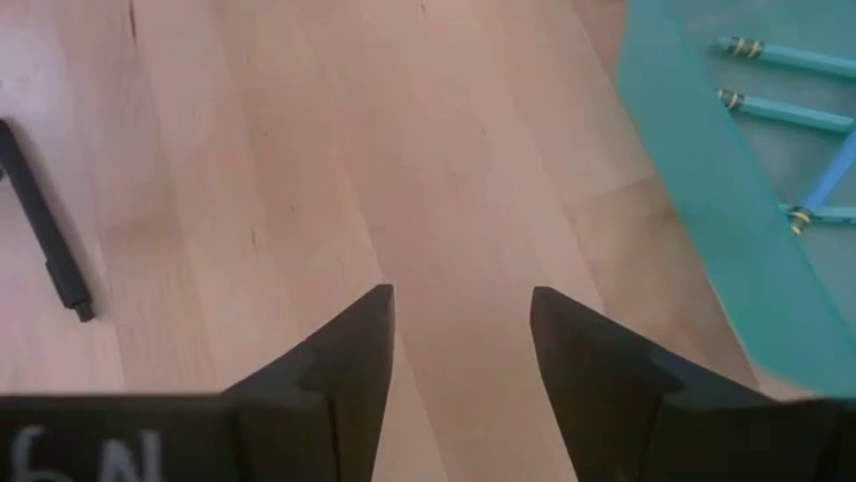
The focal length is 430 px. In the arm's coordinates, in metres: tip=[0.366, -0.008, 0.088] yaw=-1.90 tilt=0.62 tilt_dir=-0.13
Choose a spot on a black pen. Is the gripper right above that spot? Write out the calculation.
Black pen: at (63, 272)
Spot straight below the gripper: (479, 332)
Gap right in the picture ≈ -0.218 m
Gap up in the picture ≈ 0.030 m
Picture right, in the arm's axes = (cos(yaw), sin(yaw)) = (cos(-1.90), sin(-1.90)) = (-0.323, -0.946)
Picture up, in the arm's axes = (-sin(yaw), cos(yaw)) = (0.946, -0.323)
Move = gap right * picture right + gap up * picture up = -0.218 * (-0.323, -0.946) + 0.030 * (0.946, -0.323) = (0.099, 0.197) m
New position = tip + move = (0.366, -0.008) + (0.099, 0.197) = (0.465, 0.189) m
Distance to move = sqrt(0.099^2 + 0.197^2) = 0.220 m
Lined up (within 0.02 m)? 0.220 >= 0.02, so no
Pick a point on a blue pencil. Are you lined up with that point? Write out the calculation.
Blue pencil: at (753, 48)
Spot straight below the gripper: (479, 332)
Gap right in the picture ≈ 0.139 m
Gap up in the picture ≈ 0.135 m
Picture right, in the arm's axes = (cos(yaw), sin(yaw)) = (cos(-1.90), sin(-1.90)) = (-0.323, -0.946)
Picture up, in the arm's axes = (-sin(yaw), cos(yaw)) = (0.946, -0.323)
Move = gap right * picture right + gap up * picture up = 0.139 * (-0.323, -0.946) + 0.135 * (0.946, -0.323) = (0.083, -0.175) m
New position = tip + move = (0.366, -0.008) + (0.083, -0.175) = (0.449, -0.183) m
Distance to move = sqrt(0.083^2 + (-0.175)^2) = 0.194 m
Lined up (within 0.02 m)? 0.194 >= 0.02, so no
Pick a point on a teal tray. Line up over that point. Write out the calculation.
Teal tray: at (741, 165)
Spot straight below the gripper: (479, 332)
Gap right in the picture ≈ 0.094 m
Gap up in the picture ≈ 0.053 m
Picture right, in the arm's axes = (cos(yaw), sin(yaw)) = (cos(-1.90), sin(-1.90)) = (-0.323, -0.946)
Picture up, in the arm's axes = (-sin(yaw), cos(yaw)) = (0.946, -0.323)
Move = gap right * picture right + gap up * picture up = 0.094 * (-0.323, -0.946) + 0.053 * (0.946, -0.323) = (0.020, -0.106) m
New position = tip + move = (0.366, -0.008) + (0.020, -0.106) = (0.386, -0.114) m
Distance to move = sqrt(0.020^2 + (-0.106)^2) = 0.108 m
Already lined up (within 0.02 m)? 0.108 >= 0.02, so no
